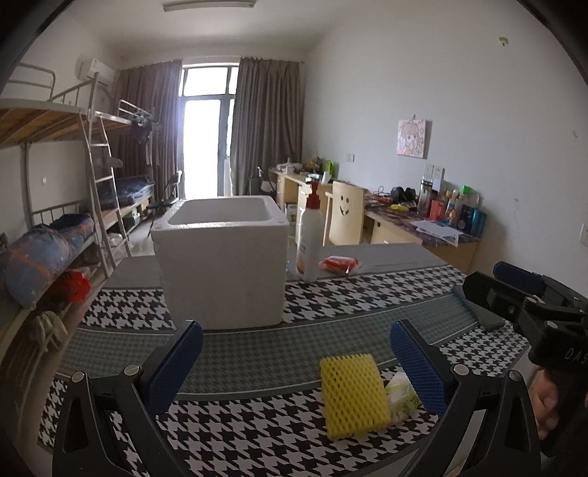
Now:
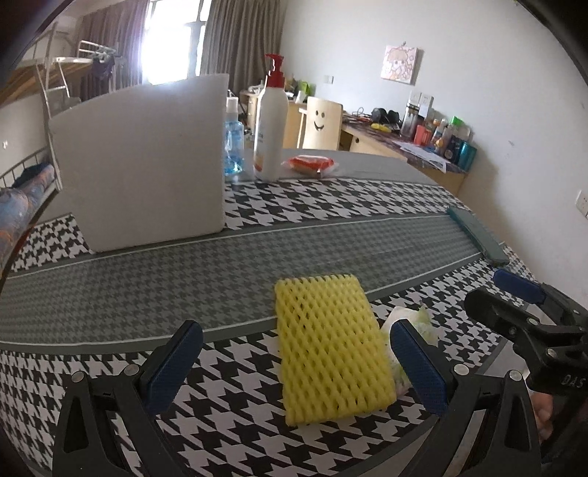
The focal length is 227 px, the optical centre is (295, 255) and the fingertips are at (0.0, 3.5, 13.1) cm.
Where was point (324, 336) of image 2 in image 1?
[350, 389]
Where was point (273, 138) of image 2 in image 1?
[312, 249]
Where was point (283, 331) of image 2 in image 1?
[326, 388]
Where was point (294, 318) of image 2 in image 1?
[332, 380]
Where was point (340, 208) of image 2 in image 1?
[363, 303]
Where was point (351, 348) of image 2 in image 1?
[365, 395]
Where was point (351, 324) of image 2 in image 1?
[366, 382]
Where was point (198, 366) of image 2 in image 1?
[272, 408]
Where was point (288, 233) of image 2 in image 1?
[326, 325]
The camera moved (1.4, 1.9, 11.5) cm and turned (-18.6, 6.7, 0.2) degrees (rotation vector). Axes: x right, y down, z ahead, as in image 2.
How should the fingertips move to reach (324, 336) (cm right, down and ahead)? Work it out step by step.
In image 1: (350, 389)
Lens distortion: too large to triangulate
Estimated depth ≈ 13.9 cm
Right of the camera ≈ 1.9 cm
Down from the camera ≈ 5.2 cm
From the fingertips = (right, down, depth) - fingertips = (1.9, 5.2, 13.9) - (0.0, 3.5, 13.1) = (1.9, 1.7, 0.8) cm
If I closed now, would that point be between the fingertips? no
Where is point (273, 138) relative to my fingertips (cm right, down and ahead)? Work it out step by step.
In image 1: (312, 249)
Lens distortion: too large to triangulate
Estimated depth ≈ 28.8 cm
Right of the camera ≈ -3.1 cm
Down from the camera ≈ -16.6 cm
From the fingertips = (right, down, depth) - fingertips = (-3.1, -16.6, 28.8) - (0.0, 3.5, 13.1) = (-3.1, -20.1, 15.7) cm
If I closed now, would that point be between the fingertips? no
